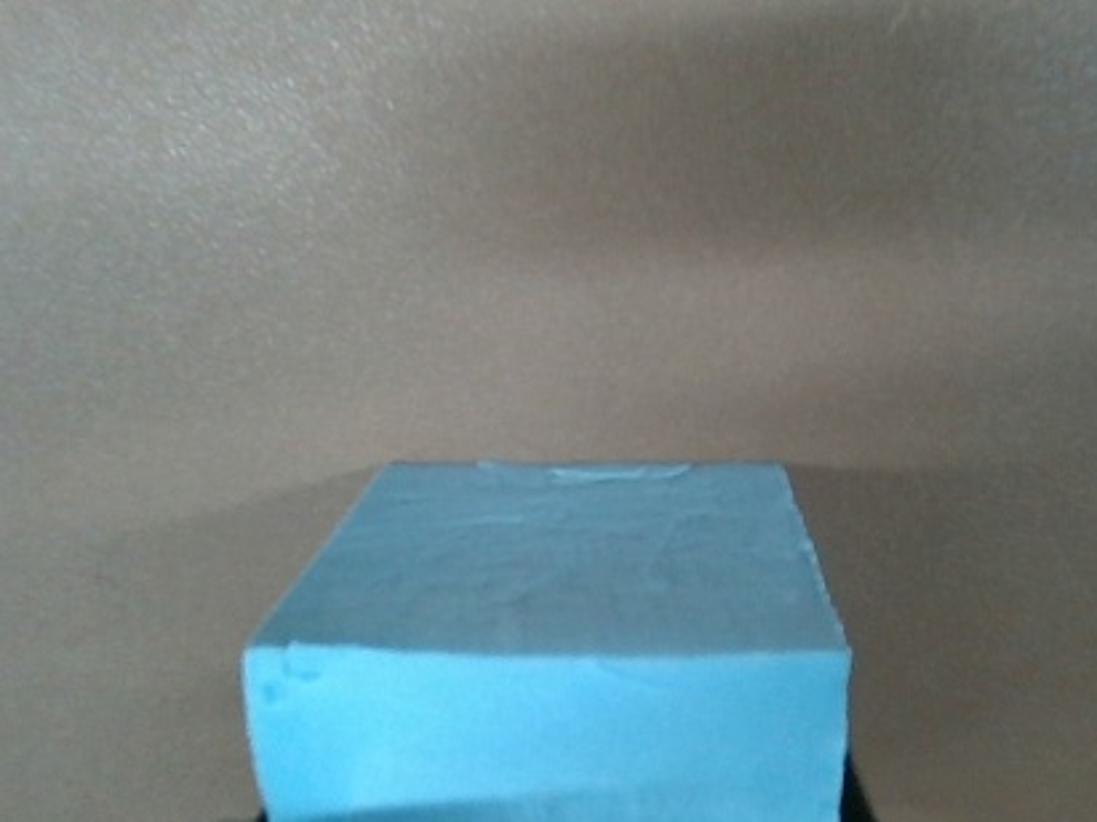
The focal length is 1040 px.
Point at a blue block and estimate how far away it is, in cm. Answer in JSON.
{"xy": [548, 689], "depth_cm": 10.6}
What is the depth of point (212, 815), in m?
0.171
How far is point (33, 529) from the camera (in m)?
0.158
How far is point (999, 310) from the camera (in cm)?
15.0
